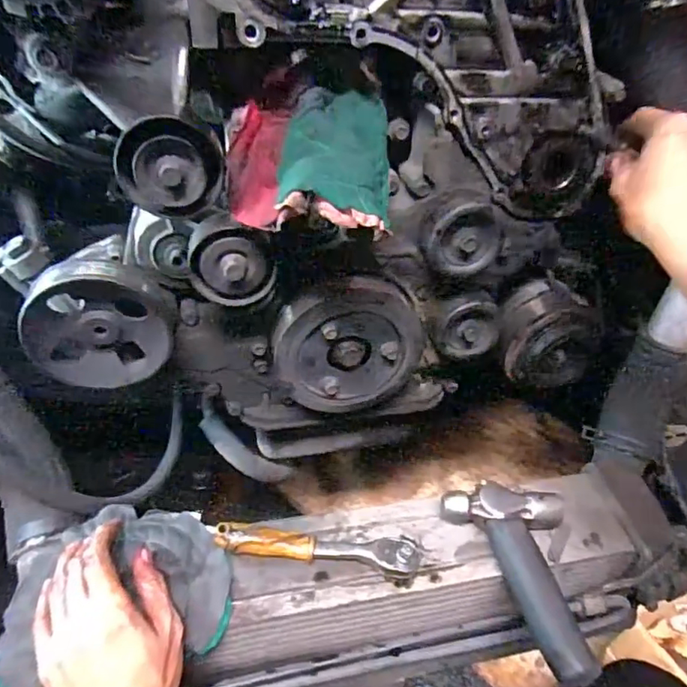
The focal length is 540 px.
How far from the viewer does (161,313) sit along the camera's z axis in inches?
19.19

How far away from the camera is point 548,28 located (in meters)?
0.45

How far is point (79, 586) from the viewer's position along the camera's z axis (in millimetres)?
400

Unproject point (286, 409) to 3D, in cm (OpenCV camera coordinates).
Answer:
(-6.5, 7.7, 61.9)

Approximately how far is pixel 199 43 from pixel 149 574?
41.5 cm

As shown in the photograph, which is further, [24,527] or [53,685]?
[24,527]

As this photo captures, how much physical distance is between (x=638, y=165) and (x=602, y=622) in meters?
0.43

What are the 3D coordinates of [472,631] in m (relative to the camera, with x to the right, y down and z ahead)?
(0.120, 0.267, 0.486)

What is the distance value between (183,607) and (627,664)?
21.36 inches

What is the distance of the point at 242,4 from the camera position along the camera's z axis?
1.305 ft

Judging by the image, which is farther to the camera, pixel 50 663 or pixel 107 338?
pixel 107 338

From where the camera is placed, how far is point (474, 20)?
17.52 inches

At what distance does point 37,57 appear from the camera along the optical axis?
1.297ft

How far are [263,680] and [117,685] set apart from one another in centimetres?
13.5

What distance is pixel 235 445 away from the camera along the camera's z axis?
69.0 centimetres

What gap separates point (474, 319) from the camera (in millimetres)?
565

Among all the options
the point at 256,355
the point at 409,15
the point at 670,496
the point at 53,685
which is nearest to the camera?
the point at 53,685

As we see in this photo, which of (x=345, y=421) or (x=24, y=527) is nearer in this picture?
(x=24, y=527)

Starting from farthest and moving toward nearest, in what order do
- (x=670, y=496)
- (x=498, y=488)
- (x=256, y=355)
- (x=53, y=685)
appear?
(x=670, y=496)
(x=256, y=355)
(x=498, y=488)
(x=53, y=685)

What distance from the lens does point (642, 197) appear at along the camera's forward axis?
1.243 feet

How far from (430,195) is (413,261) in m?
0.07

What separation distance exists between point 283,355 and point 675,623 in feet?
2.69

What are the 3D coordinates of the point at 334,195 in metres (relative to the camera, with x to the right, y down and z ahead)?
(-0.006, -0.102, 0.382)
